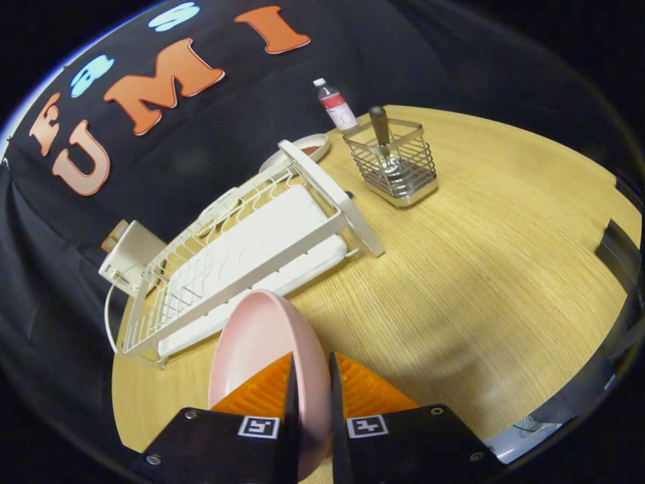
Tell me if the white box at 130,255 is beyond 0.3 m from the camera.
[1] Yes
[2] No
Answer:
1
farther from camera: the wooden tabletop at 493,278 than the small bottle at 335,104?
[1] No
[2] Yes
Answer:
1
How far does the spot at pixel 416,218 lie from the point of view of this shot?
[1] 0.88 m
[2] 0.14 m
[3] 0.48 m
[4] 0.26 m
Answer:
4
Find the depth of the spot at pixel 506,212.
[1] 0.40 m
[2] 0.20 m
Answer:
2
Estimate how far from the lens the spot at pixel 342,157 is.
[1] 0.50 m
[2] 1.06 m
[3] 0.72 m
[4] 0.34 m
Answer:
1
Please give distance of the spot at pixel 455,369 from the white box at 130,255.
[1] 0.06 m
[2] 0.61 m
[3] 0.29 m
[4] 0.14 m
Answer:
2
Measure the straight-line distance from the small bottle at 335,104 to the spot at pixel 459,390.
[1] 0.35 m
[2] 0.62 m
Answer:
2
